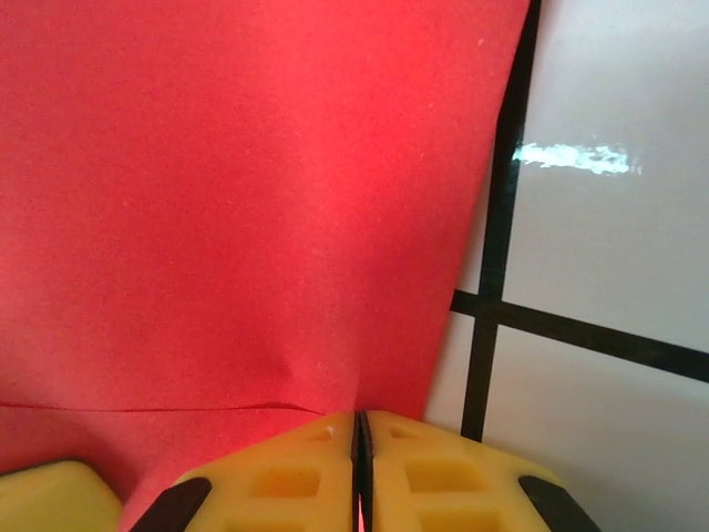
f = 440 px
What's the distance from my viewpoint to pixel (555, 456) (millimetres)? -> 70 millimetres
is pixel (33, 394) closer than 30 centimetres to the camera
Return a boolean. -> True
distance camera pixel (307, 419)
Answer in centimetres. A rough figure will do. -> 9 centimetres
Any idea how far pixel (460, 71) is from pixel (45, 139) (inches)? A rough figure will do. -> 3 inches
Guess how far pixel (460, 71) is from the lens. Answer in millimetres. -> 61 millimetres
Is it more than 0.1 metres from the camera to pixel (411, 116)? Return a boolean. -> False
